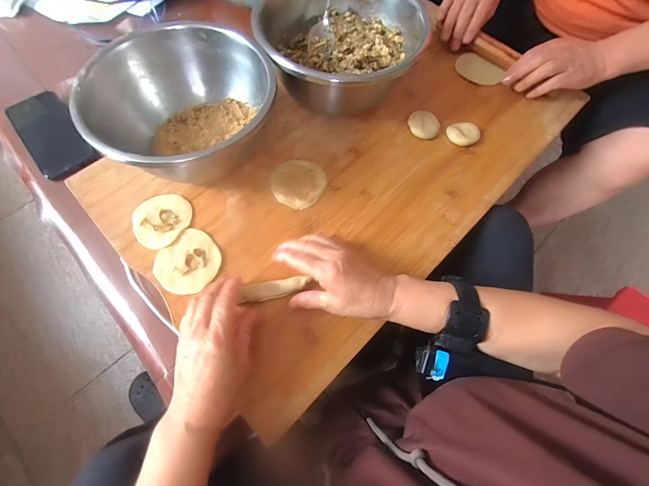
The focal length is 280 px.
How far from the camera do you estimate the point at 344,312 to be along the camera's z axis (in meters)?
0.309

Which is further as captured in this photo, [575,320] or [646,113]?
[646,113]

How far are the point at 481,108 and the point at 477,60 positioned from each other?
111 millimetres

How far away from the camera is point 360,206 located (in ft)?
1.326

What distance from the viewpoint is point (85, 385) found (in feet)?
2.312

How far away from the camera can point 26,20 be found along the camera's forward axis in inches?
21.58

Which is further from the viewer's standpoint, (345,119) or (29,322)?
(29,322)

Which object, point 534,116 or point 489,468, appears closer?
point 489,468

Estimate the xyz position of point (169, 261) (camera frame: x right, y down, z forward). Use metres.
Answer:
(-0.195, 0.023, 0.360)

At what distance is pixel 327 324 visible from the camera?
0.343 m

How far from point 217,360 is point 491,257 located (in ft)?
1.251

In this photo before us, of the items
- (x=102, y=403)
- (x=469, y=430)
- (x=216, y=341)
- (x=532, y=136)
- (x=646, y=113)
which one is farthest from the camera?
(x=102, y=403)

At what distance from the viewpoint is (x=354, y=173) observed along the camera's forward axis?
0.423 metres

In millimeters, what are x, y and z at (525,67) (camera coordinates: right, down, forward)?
(325, -284, 459)

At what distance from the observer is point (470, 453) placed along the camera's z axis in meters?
0.203

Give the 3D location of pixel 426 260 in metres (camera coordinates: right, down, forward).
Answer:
(0.135, 0.023, 0.375)

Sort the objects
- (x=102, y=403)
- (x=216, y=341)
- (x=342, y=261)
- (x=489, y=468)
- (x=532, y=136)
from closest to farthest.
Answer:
(x=489, y=468)
(x=216, y=341)
(x=342, y=261)
(x=532, y=136)
(x=102, y=403)

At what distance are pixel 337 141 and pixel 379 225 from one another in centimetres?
15.4

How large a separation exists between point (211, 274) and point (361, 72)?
362 mm

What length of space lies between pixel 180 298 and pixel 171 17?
580mm

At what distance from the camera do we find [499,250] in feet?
1.339

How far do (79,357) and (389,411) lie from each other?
815mm

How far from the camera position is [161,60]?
37.5cm
